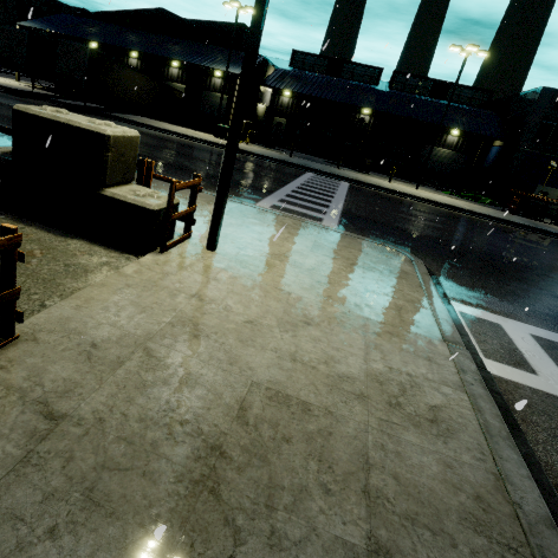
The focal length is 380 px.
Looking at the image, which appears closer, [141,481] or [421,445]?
[141,481]

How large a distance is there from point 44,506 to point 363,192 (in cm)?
2218

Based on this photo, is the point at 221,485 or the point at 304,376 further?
the point at 304,376

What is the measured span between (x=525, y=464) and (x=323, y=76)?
1789 inches

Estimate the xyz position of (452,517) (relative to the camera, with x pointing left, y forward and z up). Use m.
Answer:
(-1.38, 3.33, -1.89)

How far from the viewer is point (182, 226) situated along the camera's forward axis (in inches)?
317

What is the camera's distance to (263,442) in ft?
11.3

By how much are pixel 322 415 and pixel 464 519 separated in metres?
1.35

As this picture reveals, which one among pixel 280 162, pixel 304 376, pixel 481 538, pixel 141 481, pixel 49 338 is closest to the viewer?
pixel 141 481

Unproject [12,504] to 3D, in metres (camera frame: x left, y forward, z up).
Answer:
(1.70, 2.43, -1.42)

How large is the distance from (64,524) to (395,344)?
4511mm

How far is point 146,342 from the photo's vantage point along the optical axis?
166 inches

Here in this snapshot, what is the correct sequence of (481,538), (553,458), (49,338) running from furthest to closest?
1. (553,458)
2. (49,338)
3. (481,538)

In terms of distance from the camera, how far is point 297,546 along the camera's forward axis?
2748 millimetres

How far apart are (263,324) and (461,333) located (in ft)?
13.2

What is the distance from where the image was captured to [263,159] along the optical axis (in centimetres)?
2559

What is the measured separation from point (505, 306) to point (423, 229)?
713 cm

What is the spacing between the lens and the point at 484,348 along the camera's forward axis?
7.06 meters

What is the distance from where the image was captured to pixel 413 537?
3.07 meters

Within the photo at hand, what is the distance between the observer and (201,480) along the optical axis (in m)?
2.96

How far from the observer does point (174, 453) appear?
3.09m

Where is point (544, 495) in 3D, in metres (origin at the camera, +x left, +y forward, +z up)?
(-2.59, 4.13, -2.10)

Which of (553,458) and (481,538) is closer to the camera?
(481,538)
